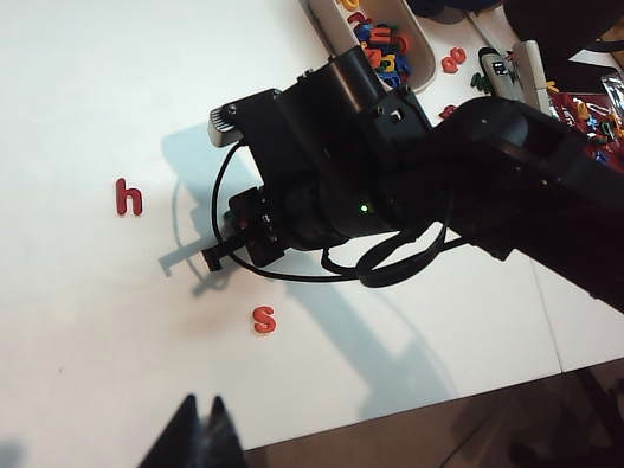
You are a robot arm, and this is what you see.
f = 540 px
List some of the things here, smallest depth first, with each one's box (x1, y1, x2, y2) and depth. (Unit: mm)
red letter h: [116, 178, 142, 216], 458 mm
red letter s: [252, 306, 276, 334], 481 mm
white and black device: [478, 47, 523, 101], 753 mm

